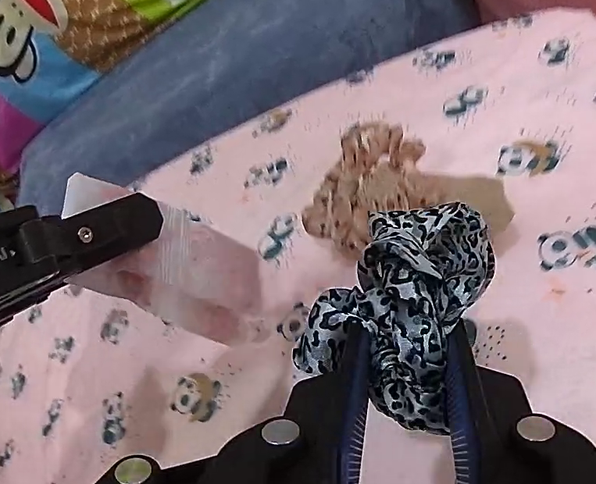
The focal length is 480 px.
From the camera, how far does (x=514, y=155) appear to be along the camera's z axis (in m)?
0.243

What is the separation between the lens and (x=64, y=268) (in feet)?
0.461

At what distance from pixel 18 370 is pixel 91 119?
0.428 meters

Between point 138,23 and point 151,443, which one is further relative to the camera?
point 138,23

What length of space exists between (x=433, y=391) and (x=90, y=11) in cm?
86.0

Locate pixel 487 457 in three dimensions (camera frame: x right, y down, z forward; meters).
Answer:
(0.029, 0.036, 0.070)

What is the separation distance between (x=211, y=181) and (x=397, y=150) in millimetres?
186

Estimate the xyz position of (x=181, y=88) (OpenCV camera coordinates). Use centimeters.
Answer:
(-15.2, -18.7, 57.6)

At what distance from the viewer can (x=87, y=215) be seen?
0.149 metres

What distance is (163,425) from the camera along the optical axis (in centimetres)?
25.5

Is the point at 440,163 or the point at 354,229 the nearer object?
the point at 354,229

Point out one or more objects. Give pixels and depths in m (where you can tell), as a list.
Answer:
- leopard-print scrunchie (421, 285): 0.109 m
- tube (187, 276)

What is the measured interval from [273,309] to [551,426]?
0.662 ft

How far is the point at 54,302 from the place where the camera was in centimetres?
41.3

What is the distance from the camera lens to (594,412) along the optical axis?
149 mm

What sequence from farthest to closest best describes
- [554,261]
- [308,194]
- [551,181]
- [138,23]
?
[138,23], [308,194], [551,181], [554,261]

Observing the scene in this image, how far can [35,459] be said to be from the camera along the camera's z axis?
0.302 metres

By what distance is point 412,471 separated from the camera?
0.175 metres
